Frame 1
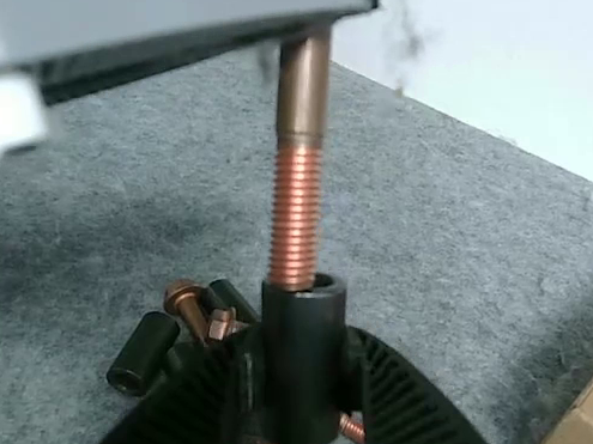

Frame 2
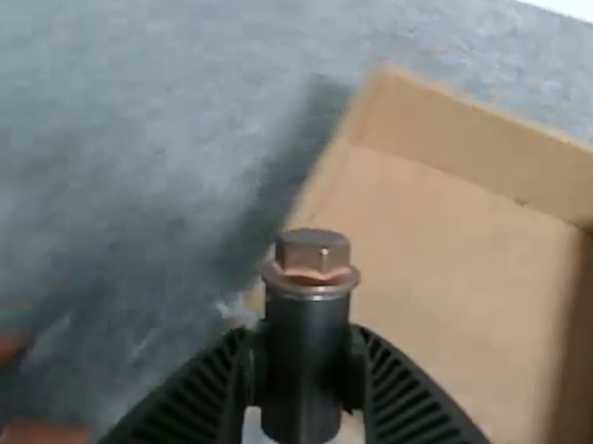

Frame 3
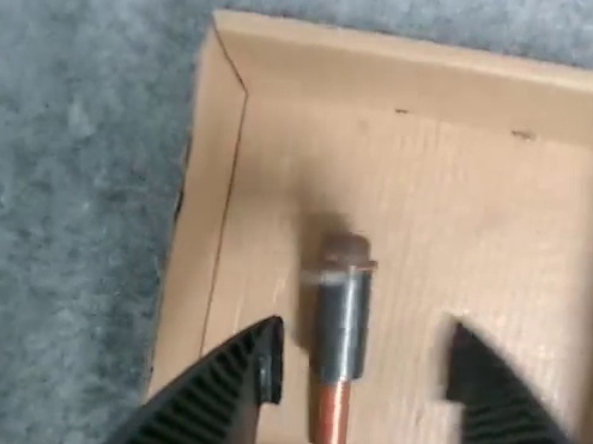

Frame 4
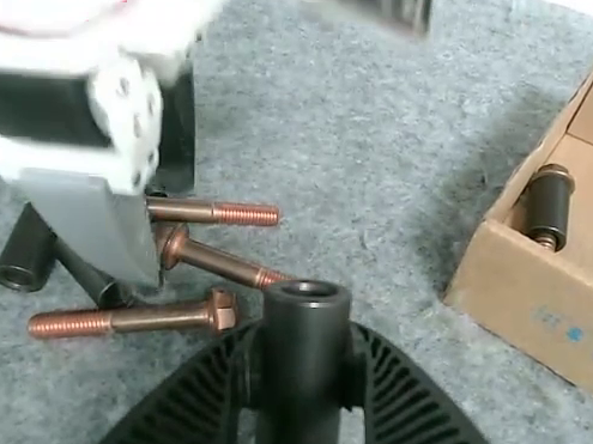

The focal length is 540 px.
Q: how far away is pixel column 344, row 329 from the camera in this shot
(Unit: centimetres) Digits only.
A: 12.0
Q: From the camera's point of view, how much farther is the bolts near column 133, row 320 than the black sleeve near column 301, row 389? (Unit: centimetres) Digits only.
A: 8.1
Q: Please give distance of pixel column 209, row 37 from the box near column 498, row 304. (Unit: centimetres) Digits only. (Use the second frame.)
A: 22.3
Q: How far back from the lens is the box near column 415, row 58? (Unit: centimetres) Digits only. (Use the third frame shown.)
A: 13.8
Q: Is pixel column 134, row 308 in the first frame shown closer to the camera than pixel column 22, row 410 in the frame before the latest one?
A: No
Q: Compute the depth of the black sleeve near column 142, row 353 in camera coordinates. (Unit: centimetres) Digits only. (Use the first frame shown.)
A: 22.8
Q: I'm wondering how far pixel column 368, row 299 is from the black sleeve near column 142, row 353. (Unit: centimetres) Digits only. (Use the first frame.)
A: 11.9
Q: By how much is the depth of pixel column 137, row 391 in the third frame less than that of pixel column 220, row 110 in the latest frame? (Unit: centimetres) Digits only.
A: 9.7
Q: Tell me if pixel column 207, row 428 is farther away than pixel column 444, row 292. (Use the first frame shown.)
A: No
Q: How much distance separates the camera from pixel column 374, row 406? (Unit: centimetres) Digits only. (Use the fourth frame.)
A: 9.9
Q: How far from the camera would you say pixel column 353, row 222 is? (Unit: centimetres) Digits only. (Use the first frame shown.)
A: 34.4
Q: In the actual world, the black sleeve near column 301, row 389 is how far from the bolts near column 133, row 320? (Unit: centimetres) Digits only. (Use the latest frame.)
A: 10.0
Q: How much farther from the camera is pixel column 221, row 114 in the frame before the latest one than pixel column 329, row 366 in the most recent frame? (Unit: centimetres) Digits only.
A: 5.0
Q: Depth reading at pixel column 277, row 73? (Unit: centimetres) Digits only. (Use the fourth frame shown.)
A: 31.5
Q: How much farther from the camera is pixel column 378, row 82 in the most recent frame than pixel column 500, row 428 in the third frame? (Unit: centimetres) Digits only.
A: 22.7
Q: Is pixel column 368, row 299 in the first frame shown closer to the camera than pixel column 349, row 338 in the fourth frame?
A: No
